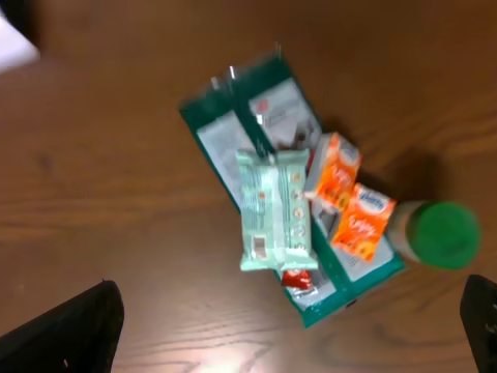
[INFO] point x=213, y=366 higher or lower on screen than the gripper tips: lower
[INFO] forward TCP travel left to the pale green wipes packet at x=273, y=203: 25.3 centimeters
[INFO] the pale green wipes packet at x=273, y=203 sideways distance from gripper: left by 1.5 centimeters
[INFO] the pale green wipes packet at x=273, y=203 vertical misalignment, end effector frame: down by 9.9 centimeters
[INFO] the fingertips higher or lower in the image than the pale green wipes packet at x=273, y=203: lower
